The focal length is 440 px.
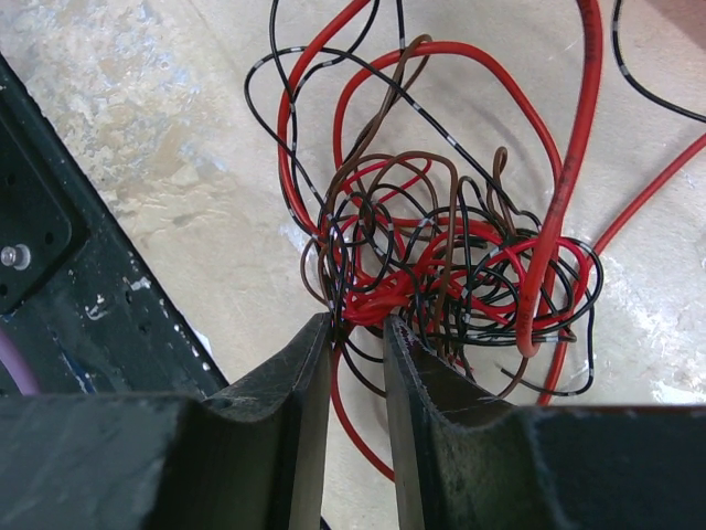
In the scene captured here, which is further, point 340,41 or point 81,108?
point 81,108

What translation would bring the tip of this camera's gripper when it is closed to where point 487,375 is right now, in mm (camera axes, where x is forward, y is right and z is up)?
(17, 49, -22)

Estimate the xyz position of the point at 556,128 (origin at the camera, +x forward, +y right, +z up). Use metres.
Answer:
(0.160, 0.072, 0.053)

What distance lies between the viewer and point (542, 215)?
0.161m

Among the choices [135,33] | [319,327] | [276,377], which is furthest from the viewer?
[135,33]

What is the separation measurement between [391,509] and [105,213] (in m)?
0.194

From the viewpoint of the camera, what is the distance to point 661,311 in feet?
0.491

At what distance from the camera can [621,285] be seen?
0.503ft

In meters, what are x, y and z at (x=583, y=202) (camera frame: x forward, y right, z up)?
(0.157, 0.081, 0.025)

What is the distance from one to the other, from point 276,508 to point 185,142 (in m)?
0.183

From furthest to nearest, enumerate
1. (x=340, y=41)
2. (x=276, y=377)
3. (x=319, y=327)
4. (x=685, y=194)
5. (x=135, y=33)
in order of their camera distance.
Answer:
(x=135, y=33), (x=340, y=41), (x=685, y=194), (x=319, y=327), (x=276, y=377)

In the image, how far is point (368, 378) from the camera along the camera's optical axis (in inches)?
7.04

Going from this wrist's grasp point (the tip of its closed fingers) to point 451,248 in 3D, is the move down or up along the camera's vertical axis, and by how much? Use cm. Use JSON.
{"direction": "up", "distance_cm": 2.5}

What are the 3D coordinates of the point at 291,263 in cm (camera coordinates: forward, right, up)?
(18.9, -3.0, 0.4)

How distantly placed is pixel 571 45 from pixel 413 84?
0.060 metres

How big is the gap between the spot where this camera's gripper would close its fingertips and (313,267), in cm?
4.5

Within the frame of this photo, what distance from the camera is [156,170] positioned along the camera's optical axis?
0.210 meters

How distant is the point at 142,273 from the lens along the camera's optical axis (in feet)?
0.685

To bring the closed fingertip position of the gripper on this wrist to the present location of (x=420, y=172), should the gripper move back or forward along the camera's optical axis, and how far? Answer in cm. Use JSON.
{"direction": "forward", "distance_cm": 2.0}

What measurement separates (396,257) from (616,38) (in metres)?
0.111

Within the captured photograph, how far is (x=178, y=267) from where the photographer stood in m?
0.205

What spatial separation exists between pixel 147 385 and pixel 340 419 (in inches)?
3.92

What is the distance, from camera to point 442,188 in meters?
0.170

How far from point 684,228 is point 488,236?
69 mm

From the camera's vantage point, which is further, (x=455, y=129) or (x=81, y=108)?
(x=81, y=108)

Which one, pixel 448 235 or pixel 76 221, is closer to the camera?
pixel 448 235

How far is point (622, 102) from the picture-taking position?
15.3 cm
